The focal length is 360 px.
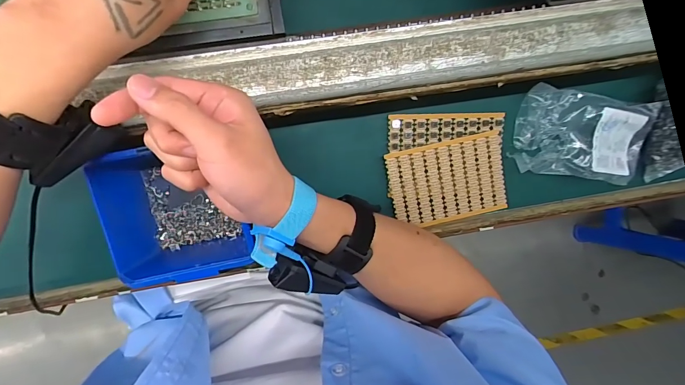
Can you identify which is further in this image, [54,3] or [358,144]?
[358,144]

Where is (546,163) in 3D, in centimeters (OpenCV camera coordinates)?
(22.3, -3.2, 39.6)

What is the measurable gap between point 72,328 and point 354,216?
118.7 centimetres

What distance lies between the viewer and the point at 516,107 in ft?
1.280

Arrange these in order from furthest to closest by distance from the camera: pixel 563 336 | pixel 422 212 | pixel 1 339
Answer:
pixel 563 336
pixel 1 339
pixel 422 212

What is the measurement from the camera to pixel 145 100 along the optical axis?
209 mm

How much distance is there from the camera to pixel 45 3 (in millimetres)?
211

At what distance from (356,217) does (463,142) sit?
0.534 ft

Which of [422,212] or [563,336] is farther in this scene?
[563,336]

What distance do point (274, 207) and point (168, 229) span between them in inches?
7.13

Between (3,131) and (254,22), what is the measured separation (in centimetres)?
18.9

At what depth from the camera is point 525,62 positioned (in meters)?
0.321

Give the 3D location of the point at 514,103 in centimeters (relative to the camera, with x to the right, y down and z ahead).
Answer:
(18.6, -9.6, 39.3)

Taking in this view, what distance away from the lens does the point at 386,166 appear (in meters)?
0.384

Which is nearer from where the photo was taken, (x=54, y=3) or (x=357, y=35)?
(x=54, y=3)

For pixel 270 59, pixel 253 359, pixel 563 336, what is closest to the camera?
pixel 270 59

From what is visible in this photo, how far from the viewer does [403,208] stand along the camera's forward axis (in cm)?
39.3

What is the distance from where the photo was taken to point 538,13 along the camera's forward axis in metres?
0.320

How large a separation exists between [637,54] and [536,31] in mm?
108

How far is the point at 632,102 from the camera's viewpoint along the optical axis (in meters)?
0.377

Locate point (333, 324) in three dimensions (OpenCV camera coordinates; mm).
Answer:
(-9, 135, 370)

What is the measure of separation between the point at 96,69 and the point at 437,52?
0.842 feet

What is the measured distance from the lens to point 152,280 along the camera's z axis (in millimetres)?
325
